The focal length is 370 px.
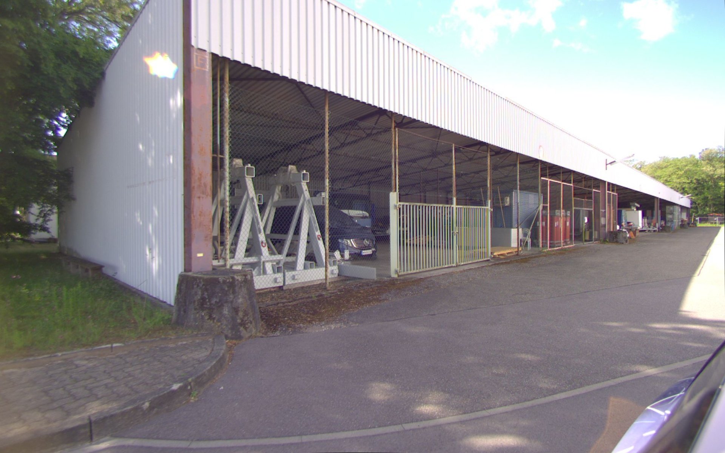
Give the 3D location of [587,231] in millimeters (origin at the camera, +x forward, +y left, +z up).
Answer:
(24751, -15184, -612)

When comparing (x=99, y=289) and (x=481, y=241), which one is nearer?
(x=99, y=289)

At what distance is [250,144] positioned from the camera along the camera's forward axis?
54.6ft

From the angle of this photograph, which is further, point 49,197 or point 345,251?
point 49,197

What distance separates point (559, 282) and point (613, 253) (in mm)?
9625

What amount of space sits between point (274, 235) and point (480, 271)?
18.9 feet

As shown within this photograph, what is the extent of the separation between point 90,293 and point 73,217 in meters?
7.58

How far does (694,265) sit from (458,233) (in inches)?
323

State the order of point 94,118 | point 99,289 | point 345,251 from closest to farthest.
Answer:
point 99,289, point 345,251, point 94,118

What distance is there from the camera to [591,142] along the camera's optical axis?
68.9 feet

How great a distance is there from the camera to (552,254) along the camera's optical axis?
49.3ft

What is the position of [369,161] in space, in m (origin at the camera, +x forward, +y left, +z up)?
(22.25, -0.70, 3.46)

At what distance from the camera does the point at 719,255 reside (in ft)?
51.3

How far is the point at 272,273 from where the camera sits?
747cm

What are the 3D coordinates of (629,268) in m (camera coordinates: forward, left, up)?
(11.36, -8.25, -1.36)

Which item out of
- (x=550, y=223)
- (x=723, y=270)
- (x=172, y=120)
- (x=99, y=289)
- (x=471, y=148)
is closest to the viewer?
(x=172, y=120)

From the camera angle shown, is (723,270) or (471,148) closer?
(723,270)

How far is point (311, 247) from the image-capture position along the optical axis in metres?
8.97

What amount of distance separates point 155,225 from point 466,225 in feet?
28.5

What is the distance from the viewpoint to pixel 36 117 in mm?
13425

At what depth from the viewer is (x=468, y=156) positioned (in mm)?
22736

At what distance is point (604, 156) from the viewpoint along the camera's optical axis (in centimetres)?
2327

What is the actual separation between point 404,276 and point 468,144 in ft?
38.8
